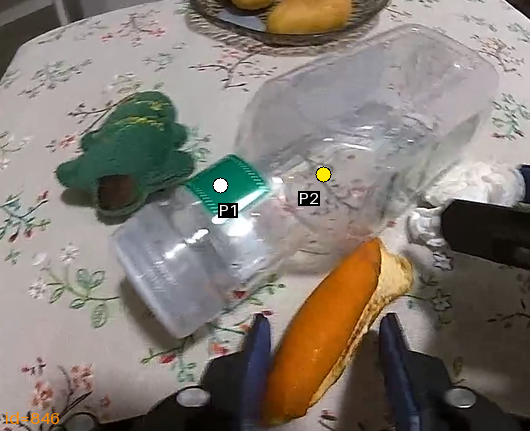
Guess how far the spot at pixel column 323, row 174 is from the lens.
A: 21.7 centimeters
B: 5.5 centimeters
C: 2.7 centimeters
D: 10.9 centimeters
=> D
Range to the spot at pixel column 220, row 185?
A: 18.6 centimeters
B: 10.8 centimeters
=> B
